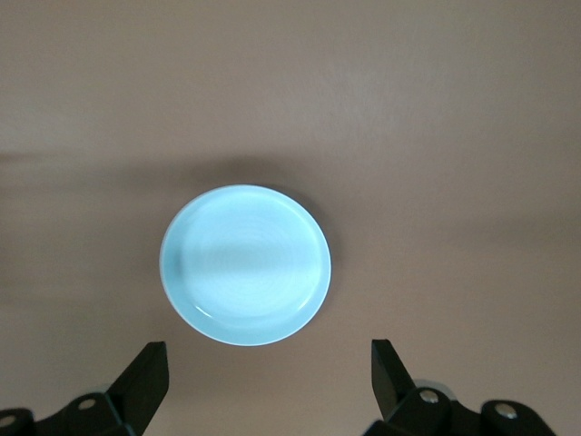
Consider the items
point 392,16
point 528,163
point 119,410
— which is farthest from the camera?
point 528,163

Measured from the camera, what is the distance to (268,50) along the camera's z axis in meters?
0.35

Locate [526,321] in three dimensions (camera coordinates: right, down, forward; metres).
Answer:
(0.278, 0.121, 0.413)

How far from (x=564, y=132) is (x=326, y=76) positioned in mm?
257

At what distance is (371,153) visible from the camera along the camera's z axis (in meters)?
0.37

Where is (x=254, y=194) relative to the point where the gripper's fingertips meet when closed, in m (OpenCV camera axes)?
(-0.030, -0.086, 0.213)

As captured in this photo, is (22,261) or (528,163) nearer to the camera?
(528,163)

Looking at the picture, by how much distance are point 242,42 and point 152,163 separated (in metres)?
0.16

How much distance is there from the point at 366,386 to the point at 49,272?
1.312 feet

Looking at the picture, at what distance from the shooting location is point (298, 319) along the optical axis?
397 millimetres

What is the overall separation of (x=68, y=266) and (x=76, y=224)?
5.2cm

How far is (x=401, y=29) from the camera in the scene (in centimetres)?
34.4

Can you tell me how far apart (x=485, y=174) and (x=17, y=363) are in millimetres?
590

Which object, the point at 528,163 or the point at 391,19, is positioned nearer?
the point at 391,19

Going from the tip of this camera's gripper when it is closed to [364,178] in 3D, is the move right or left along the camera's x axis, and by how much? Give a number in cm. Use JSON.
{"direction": "right", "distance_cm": 8.8}

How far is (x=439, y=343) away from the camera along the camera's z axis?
0.42m

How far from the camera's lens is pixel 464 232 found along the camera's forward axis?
38.9 cm

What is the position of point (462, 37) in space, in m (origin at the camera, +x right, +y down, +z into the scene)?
(0.168, -0.180, 0.345)

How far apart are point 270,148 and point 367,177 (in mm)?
107

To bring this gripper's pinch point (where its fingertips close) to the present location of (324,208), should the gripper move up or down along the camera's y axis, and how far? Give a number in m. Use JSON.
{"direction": "up", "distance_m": 0.072}

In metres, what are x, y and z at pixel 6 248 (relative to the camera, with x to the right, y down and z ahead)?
(-0.324, 0.033, 0.394)

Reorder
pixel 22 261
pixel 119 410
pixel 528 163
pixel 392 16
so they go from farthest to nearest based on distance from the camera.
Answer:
pixel 22 261 → pixel 528 163 → pixel 392 16 → pixel 119 410

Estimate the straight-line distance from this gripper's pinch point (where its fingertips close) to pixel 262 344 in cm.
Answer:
24.9

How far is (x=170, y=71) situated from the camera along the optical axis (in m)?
0.35

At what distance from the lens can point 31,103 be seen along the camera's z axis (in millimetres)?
359

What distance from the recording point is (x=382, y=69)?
1.155 feet

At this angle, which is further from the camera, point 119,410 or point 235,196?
point 235,196
